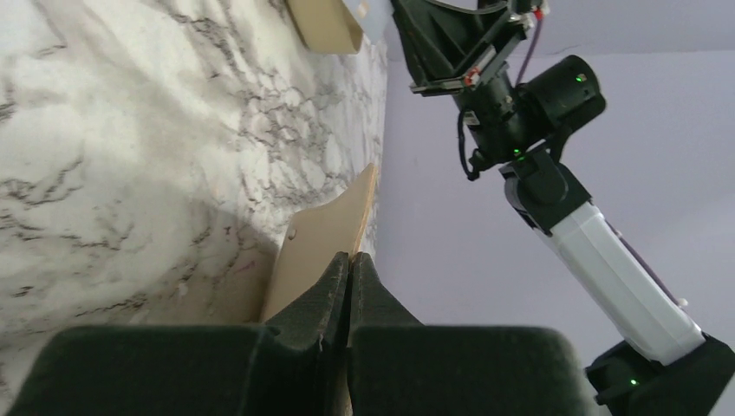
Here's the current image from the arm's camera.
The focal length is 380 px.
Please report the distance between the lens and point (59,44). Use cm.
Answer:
around 11.4 centimetres
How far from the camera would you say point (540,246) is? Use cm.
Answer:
around 76.9 centimetres
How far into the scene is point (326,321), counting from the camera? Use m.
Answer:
around 0.079 metres
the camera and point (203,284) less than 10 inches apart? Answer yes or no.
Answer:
yes
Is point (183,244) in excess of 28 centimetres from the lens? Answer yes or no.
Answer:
no
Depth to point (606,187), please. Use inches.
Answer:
around 30.2 inches
